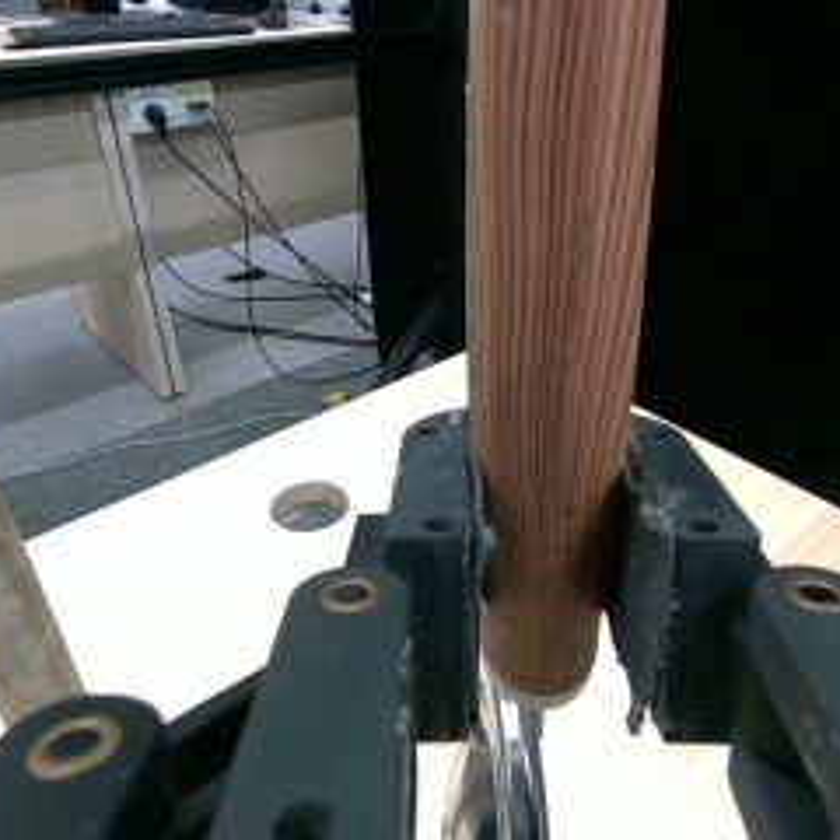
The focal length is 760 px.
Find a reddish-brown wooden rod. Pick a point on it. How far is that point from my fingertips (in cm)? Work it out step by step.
Where the fingertips would meet: pixel (541, 471), depth ~ 11.4 cm
Reddish-brown wooden rod: pixel (565, 54), depth ~ 6.7 cm
Forward = object depth - fingertip depth = 6.7 - 11.4 = -4.7 cm
Right of the fingertips ~ -0.2 cm
Down from the fingertips ~ -4.0 cm
Distance = sqrt(forward**2 + right**2 + down**2) = sqrt((-4.7)**2 + (-0.2)**2 + (-4.0)**2) = 6.2 cm
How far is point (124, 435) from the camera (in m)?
1.772
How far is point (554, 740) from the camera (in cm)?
35.4
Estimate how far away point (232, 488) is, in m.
0.504
